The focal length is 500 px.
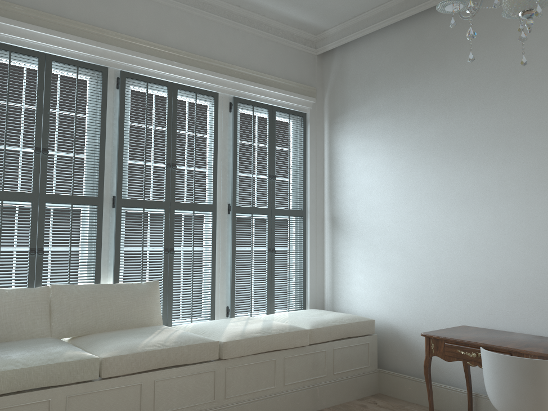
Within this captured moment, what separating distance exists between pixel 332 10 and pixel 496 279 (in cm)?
267

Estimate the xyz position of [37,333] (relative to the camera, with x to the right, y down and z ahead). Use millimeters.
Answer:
(-1481, 800, 3151)

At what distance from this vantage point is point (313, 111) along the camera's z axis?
501 centimetres

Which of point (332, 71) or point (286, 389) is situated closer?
point (286, 389)

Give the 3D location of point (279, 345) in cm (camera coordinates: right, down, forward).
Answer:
(4, 99, 355)

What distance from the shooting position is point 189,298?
4002mm

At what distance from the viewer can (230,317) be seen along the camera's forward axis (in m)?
4.23

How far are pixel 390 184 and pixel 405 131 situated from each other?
471mm

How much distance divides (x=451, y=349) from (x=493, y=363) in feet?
2.11

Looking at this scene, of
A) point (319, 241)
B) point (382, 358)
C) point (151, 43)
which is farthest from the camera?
point (319, 241)

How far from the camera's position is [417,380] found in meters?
3.94

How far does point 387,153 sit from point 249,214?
134cm

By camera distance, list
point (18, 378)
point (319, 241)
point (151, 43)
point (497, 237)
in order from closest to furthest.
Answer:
1. point (18, 378)
2. point (497, 237)
3. point (151, 43)
4. point (319, 241)

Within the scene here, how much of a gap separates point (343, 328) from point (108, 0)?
10.2 ft

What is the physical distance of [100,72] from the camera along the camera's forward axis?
12.2 feet

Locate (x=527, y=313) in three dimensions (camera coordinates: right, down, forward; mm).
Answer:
(1728, 738, 3391)

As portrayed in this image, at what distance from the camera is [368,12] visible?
14.6 feet

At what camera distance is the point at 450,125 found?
3.93 m

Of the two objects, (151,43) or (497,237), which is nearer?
(497,237)

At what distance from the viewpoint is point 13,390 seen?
2.51 metres

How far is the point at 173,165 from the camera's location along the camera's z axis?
397cm

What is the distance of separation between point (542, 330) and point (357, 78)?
2.68 m

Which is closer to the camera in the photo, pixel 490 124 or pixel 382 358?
pixel 490 124
